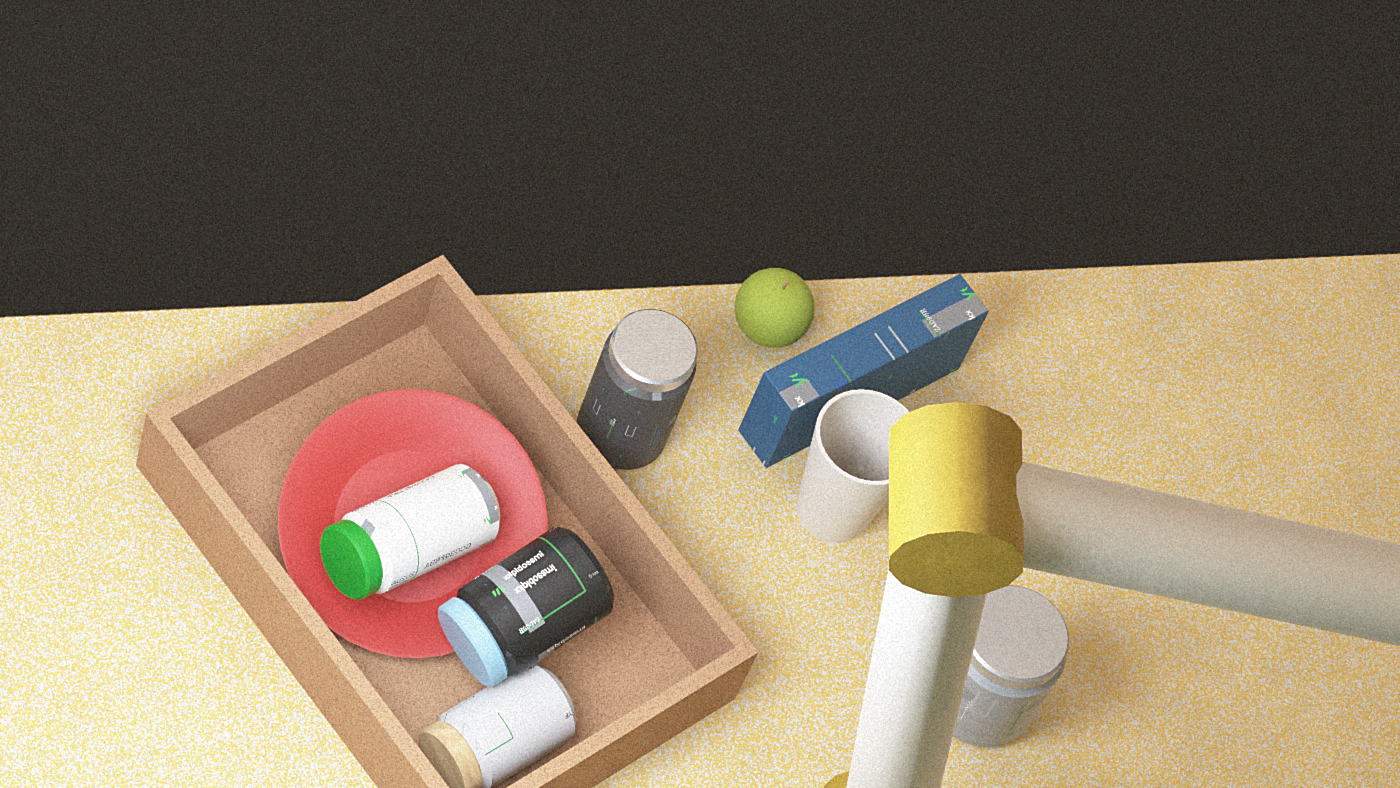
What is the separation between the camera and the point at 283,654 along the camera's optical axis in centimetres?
290.9

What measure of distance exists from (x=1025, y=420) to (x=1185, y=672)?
232 millimetres

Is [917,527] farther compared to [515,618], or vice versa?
[515,618]

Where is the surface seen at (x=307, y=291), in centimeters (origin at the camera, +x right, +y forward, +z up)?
(-36.1, 382.1, 9.4)

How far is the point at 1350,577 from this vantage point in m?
2.47

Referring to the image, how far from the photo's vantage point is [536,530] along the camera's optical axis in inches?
116.18

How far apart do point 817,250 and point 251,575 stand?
3.899 ft

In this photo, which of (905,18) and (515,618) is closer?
(515,618)

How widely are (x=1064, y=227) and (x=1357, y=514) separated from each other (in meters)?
0.92

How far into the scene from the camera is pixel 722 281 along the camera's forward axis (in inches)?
154.56

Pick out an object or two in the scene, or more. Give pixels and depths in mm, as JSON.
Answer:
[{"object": "jar", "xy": [1011, 666], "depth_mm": 2917}]

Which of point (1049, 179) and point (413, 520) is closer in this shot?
point (413, 520)

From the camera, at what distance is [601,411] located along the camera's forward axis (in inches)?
118.15

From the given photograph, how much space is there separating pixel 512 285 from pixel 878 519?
0.87 metres

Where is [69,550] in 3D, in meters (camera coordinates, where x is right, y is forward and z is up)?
(-0.444, 2.924, -0.110)

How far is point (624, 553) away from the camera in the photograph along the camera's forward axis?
9.797 ft

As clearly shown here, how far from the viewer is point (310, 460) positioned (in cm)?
292.9

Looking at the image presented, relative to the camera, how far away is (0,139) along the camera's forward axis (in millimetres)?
3833
